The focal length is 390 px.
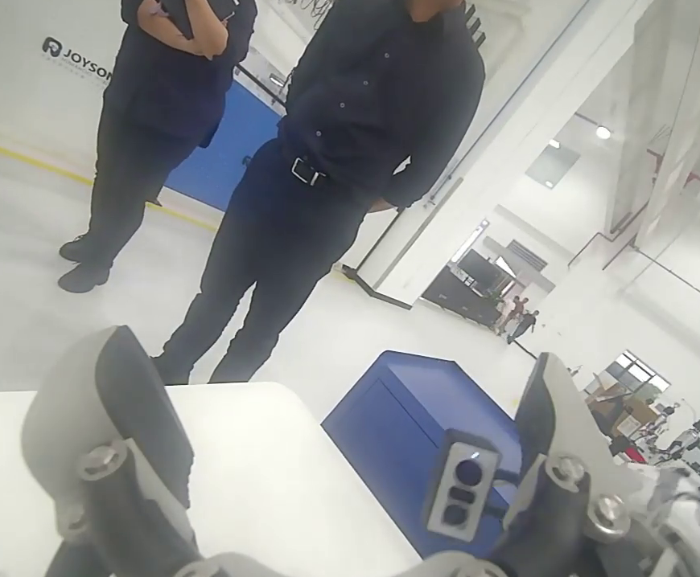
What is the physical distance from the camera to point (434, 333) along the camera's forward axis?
17.165ft

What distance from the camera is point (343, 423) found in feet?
2.444

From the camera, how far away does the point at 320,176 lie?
1054 mm

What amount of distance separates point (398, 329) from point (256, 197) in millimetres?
3535

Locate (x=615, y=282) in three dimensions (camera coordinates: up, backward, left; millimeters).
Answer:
(107, -6160, -4273)

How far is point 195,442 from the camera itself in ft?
1.541

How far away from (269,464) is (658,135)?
7228mm

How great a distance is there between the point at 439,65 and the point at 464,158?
11.911 feet

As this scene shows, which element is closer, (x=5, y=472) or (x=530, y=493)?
(x=530, y=493)

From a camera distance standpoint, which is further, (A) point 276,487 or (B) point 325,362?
(B) point 325,362

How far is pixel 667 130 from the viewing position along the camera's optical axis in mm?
5363

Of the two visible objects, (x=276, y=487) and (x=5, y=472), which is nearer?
(x=5, y=472)

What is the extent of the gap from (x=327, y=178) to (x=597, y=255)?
6793 millimetres

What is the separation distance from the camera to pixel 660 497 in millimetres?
205

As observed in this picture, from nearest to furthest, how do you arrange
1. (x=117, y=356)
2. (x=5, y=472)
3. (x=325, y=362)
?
(x=117, y=356)
(x=5, y=472)
(x=325, y=362)

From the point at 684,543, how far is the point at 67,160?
11.317 ft

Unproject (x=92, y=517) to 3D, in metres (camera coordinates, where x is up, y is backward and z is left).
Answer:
(-0.041, -0.062, 0.046)

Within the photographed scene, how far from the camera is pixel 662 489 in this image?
0.680 feet

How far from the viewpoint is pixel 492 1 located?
13.382 ft

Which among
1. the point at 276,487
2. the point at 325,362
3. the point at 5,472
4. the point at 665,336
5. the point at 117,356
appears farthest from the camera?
the point at 665,336

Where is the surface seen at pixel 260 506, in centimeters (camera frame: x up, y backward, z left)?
(-27.0, -44.6, 11.2)

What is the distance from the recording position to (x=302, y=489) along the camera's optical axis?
517 mm

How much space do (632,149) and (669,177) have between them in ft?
2.146
